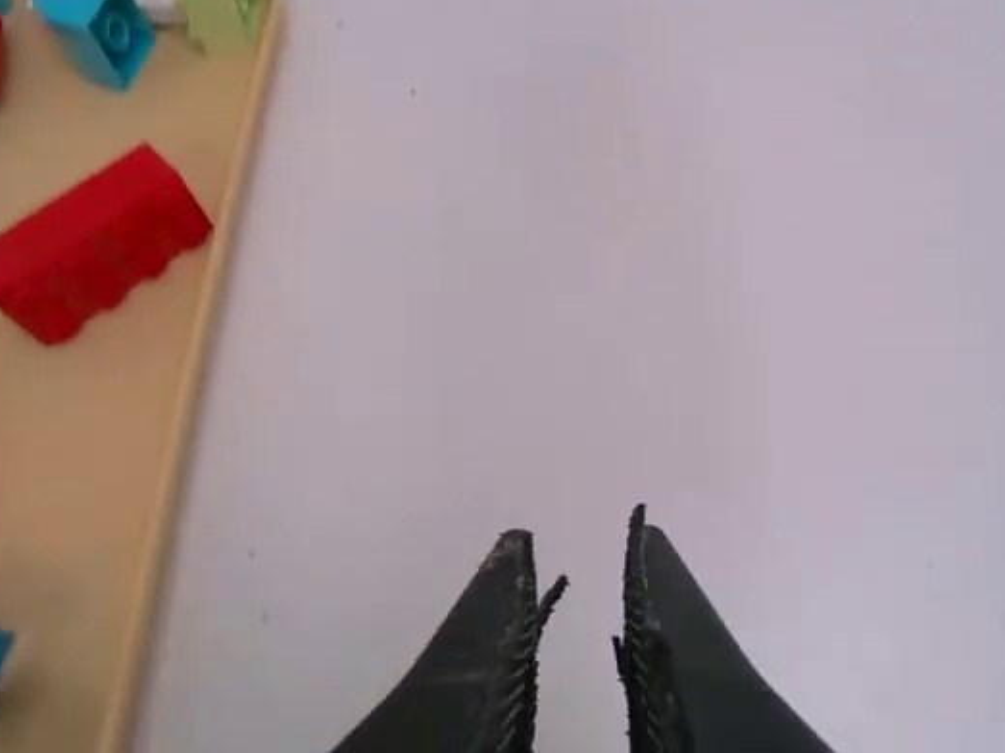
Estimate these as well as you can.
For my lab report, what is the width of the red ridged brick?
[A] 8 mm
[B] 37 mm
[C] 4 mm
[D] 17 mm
[B] 37 mm
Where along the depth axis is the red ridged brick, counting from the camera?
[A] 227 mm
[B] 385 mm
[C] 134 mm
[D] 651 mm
[A] 227 mm
